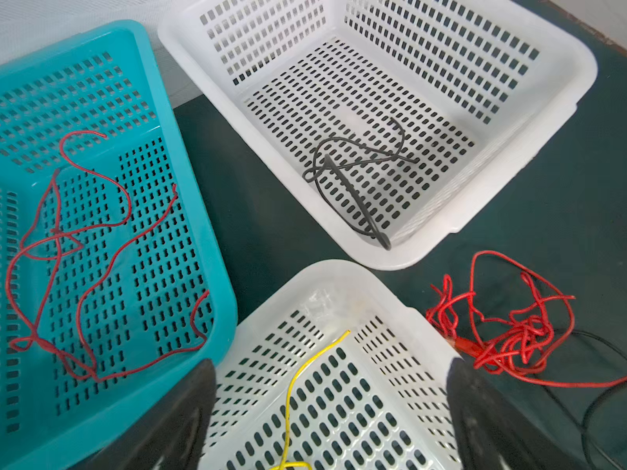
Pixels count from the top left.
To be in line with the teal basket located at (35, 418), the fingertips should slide 0.26 m left.
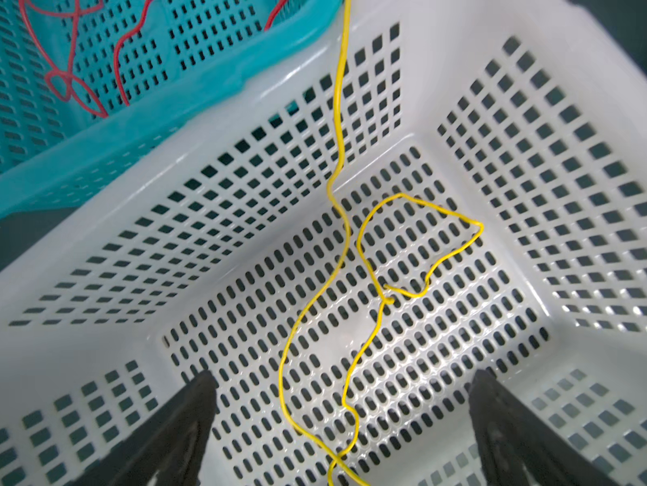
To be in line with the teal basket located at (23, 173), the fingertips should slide 0.14 m left.
